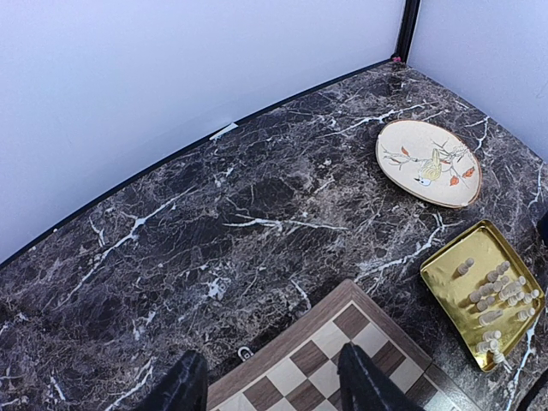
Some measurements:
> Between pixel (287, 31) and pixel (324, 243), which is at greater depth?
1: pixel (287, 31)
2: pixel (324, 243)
1
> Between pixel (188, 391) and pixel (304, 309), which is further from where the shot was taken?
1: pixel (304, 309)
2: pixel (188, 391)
1
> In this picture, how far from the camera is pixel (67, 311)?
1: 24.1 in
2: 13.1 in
2
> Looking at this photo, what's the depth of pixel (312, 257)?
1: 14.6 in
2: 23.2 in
1
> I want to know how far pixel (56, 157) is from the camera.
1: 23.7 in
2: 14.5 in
2
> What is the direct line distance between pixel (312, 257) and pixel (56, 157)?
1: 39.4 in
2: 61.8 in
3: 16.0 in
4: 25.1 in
3
